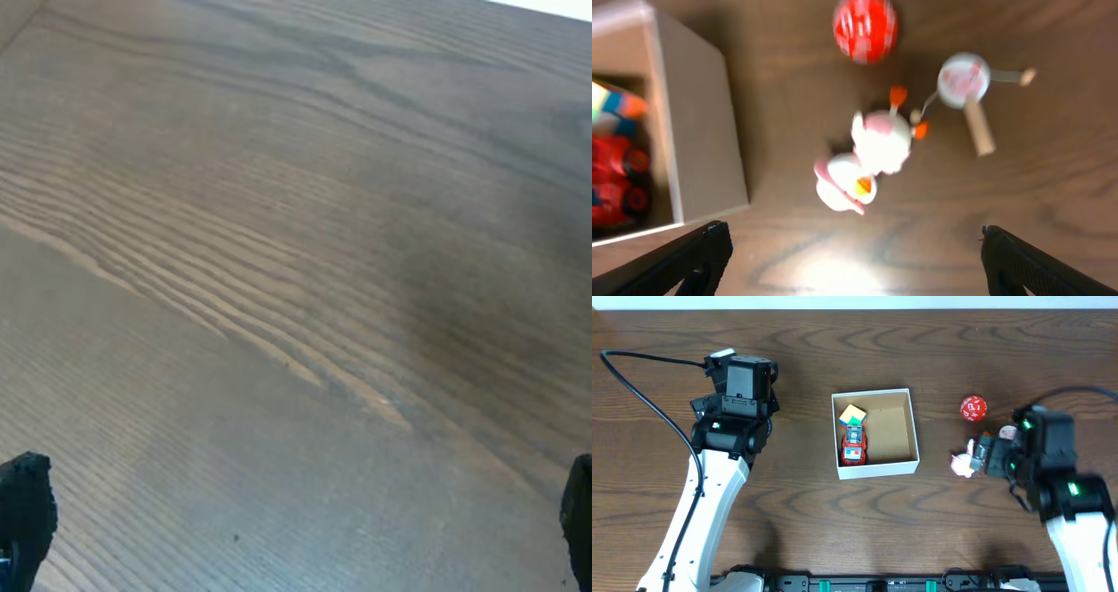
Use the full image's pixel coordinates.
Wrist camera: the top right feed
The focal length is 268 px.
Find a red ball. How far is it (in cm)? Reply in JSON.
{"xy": [865, 30], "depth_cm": 23.3}
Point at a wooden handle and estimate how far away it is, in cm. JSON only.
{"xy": [979, 128], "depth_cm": 26.1}
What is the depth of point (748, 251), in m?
0.289
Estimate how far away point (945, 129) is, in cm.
27.7
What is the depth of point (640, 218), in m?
0.298
